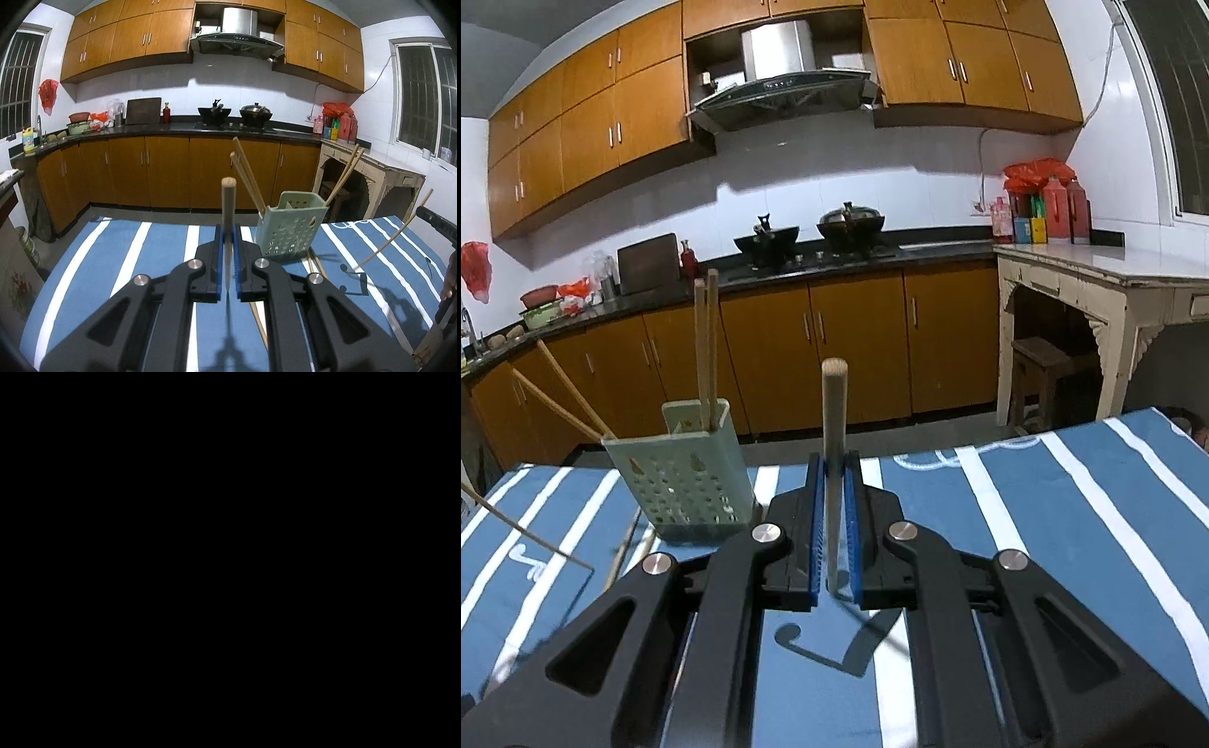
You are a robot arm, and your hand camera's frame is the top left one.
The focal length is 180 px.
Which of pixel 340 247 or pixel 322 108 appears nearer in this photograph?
pixel 340 247

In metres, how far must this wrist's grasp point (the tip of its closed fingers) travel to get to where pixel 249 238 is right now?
0.320

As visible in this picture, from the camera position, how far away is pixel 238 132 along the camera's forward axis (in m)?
1.368

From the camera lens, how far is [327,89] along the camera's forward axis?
1.763 m

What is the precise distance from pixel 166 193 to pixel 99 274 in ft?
4.303

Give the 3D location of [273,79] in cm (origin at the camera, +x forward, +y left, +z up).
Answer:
(169.9, -52.1, 122.5)

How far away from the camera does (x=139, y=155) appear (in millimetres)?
1349

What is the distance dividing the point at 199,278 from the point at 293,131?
2.129m

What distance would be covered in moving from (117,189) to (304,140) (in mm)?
1808

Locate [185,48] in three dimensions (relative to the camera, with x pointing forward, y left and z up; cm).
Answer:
(118.8, 38.9, 123.7)

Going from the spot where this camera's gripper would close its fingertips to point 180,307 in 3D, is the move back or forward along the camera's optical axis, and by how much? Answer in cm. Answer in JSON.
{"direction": "back", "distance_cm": 8.3}

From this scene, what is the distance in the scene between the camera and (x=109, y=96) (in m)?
1.552

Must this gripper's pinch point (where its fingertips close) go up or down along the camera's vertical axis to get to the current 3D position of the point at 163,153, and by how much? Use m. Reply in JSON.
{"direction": "up", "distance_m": 0.309}

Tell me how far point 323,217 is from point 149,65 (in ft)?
6.849

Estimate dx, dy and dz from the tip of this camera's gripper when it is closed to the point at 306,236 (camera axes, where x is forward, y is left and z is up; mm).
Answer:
(207, -166, -72)

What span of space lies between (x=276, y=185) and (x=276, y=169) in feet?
0.543

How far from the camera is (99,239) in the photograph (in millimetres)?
343

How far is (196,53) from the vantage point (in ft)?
4.955

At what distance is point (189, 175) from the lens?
147.9cm

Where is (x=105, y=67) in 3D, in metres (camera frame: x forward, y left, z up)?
(1.176, 1.298, 1.259)

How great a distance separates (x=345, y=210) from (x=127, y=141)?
204.5 centimetres

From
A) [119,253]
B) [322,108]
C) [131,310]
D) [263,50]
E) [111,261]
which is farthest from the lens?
[322,108]

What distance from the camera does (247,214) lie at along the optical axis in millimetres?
1678

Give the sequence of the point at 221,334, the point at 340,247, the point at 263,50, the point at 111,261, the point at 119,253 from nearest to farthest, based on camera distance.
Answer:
the point at 221,334 → the point at 111,261 → the point at 119,253 → the point at 340,247 → the point at 263,50

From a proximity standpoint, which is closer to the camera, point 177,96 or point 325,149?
point 325,149

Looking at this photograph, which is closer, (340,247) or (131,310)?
(131,310)

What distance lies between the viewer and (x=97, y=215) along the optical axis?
4.559 ft
